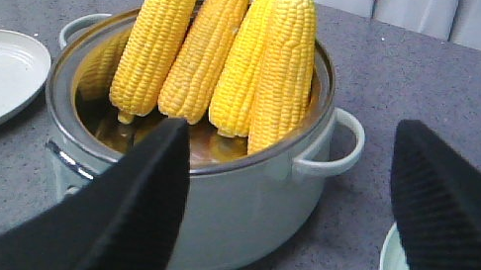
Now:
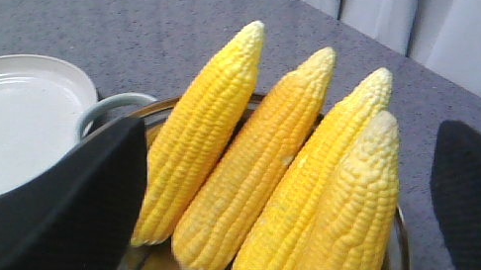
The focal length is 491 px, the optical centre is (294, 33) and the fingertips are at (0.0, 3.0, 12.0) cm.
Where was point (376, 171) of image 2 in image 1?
out of view
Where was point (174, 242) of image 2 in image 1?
[161, 103]
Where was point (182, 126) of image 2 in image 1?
[153, 13]
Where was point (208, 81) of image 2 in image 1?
out of view
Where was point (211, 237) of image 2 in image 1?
[190, 90]
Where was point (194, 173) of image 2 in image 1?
[168, 49]
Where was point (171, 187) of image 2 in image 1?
[152, 61]
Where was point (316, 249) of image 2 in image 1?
[270, 58]
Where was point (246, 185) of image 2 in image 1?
[209, 49]
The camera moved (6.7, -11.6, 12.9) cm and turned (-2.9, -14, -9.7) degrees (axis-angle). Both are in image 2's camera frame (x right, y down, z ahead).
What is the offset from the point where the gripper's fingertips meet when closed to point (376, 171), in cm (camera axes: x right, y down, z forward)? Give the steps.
Same point in image 1: out of view, so can't triangulate
Estimated depth ~ 26.7 cm
Right of the camera = (x - centre x) * depth / focal length = (376 - 294) * 26.7 / 491 = 4.5 cm
Down from the camera = (y - centre y) * depth / focal length = (171 - 33) * 26.7 / 491 = 7.5 cm
From the fingertips = (right, down, depth) - fingertips = (4.5, 7.5, 26.7) - (0.0, 3.0, 12.0) = (4.5, 4.5, 14.7) cm
Between the fingers? no
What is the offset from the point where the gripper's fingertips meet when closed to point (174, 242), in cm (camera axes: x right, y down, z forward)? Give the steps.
Same point in image 1: (161, 103)
Lens distortion: small
Corrected for the turn = (161, 103) rotated by (2.9, 14, 9.7) degrees = (277, 63)
Parallax in y = 63 - 242 = -179 px
Pixels from centre = 63 - 33 = 30 px
Depth = (focal length * move down - pixels from centre * move ahead) / parallax = (491 * (-11.6) - 30 * 12.9) / (-179) = (-5695.6 - 387) / (-179) = -6082.6 / (-179) = 34.0 cm
Right of the camera = (x - centre x) * depth / focal length = (174 - 294) * 34.0 / 491 = -8.3 cm
Down from the camera = (y - centre y) * depth / focal length = (242 - 33) * 34.0 / 491 = 14.5 cm
From the fingertips = (right, down, depth) - fingertips = (-8.3, 14.5, 34.0) - (0.0, 3.0, 12.0) = (-8.3, 11.5, 22.0) cm
Between the fingers? no
